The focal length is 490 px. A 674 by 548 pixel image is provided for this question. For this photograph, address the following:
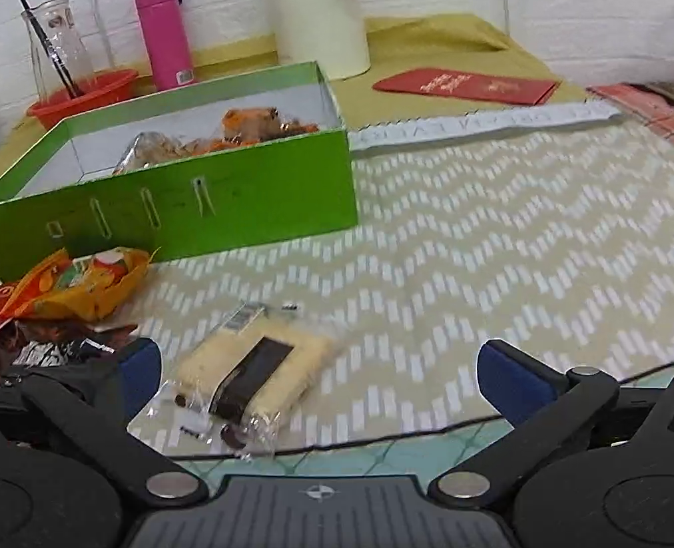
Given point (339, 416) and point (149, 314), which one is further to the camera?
point (149, 314)

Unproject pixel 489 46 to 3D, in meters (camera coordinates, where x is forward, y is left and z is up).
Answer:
(0.697, -0.243, 0.352)

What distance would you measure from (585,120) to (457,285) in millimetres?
278

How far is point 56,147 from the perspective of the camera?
0.434 meters

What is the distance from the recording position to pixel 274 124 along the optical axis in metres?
0.349

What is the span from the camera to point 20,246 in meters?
0.306

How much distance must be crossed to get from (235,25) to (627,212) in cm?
65.5

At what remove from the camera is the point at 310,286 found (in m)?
0.285

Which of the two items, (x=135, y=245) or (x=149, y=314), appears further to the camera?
(x=135, y=245)

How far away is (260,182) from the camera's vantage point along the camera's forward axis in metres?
0.298

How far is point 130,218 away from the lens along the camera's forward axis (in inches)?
11.93

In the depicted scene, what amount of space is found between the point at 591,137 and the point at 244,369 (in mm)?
359

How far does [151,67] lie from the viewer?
66.1 centimetres

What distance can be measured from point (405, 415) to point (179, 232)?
0.192 m

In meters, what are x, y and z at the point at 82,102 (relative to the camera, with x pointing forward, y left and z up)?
(0.581, 0.345, 0.226)

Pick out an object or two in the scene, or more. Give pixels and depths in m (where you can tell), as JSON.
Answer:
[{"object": "red envelope", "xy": [467, 86], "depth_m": 0.537}, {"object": "orange snack pack", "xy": [87, 286], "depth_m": 0.265}, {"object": "clear-wrapped pale yellow snack", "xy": [247, 369]}, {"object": "open green box", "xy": [187, 206], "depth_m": 0.302}]

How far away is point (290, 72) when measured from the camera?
17.96 inches

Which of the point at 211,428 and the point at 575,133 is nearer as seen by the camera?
the point at 211,428
